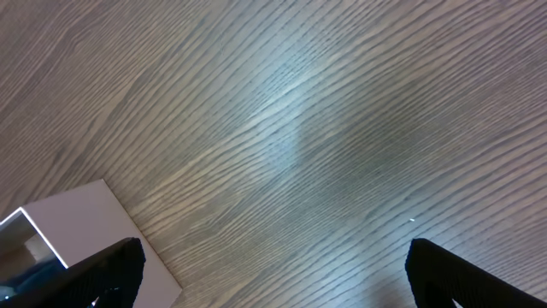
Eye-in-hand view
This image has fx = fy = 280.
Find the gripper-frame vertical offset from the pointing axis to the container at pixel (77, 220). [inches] 4.9 down
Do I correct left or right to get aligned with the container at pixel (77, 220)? left
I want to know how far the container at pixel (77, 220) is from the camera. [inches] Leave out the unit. 12.1
